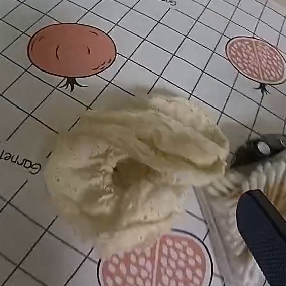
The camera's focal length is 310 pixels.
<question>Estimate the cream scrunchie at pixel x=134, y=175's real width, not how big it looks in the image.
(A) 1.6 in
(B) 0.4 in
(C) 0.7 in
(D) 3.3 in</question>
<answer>D</answer>
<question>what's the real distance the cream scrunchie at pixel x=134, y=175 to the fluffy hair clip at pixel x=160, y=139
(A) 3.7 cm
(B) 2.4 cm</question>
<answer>B</answer>
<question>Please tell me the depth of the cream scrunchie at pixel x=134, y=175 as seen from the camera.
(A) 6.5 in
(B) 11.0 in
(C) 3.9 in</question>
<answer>A</answer>
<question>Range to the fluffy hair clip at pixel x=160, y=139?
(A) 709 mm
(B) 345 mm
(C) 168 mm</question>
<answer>C</answer>
